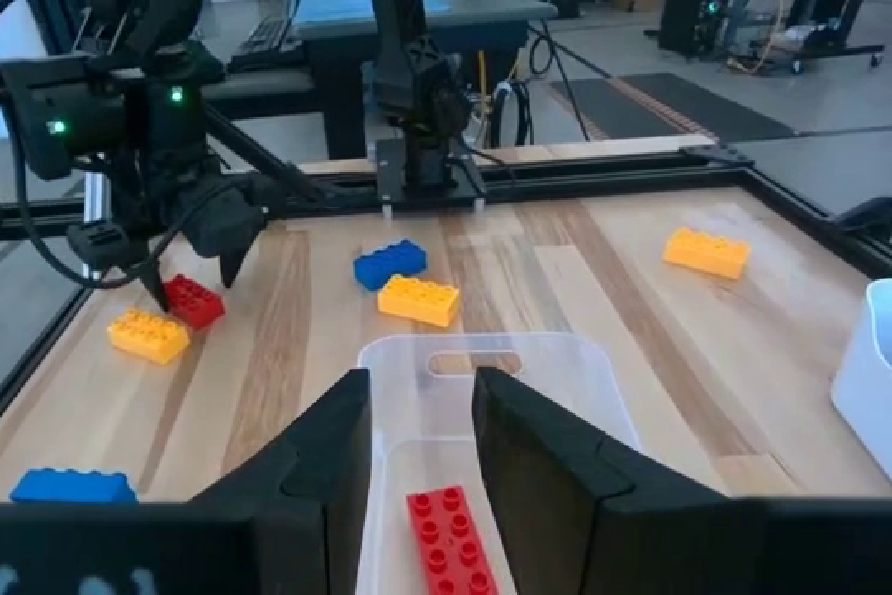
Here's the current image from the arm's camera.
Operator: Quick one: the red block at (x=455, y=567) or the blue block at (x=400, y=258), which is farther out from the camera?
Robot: the blue block
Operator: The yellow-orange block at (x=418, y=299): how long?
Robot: roughly 2.7 in
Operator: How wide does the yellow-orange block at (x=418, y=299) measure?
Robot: roughly 1.4 in
